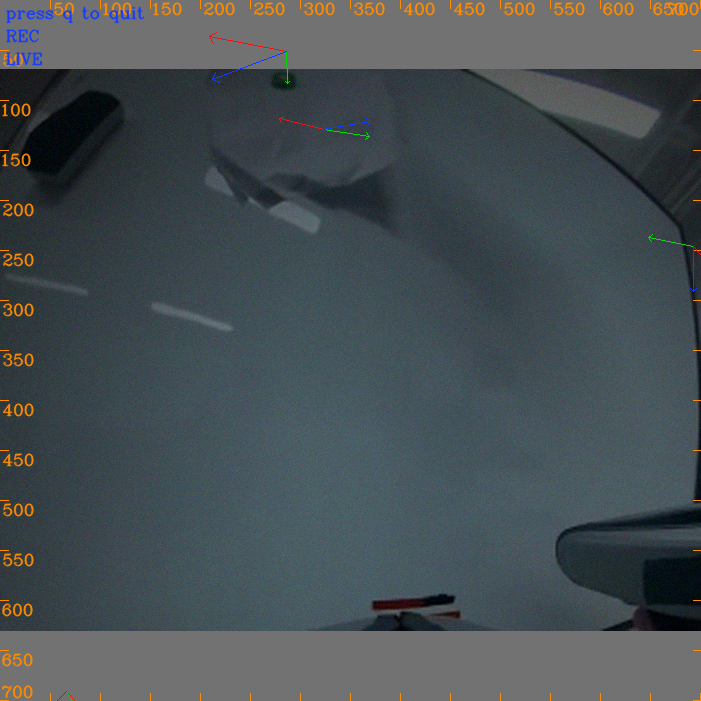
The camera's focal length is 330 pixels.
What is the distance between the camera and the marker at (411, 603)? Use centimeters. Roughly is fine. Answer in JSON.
{"answer_cm": 25}

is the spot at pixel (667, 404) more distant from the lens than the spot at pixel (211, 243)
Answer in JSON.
{"answer": true}

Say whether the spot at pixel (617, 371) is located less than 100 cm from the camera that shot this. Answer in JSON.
{"answer": true}

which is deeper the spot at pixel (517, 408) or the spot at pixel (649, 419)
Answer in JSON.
{"answer": "spot at pixel (649, 419)"}

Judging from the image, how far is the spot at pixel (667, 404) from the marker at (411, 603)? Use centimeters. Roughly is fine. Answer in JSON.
{"answer_cm": 57}

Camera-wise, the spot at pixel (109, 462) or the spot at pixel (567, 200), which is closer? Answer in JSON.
{"answer": "spot at pixel (109, 462)"}

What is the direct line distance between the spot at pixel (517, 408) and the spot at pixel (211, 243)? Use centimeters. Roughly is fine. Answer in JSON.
{"answer_cm": 36}

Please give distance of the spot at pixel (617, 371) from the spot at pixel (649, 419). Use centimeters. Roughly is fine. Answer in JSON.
{"answer_cm": 12}

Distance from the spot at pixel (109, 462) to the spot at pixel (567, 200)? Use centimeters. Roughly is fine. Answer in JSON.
{"answer_cm": 68}

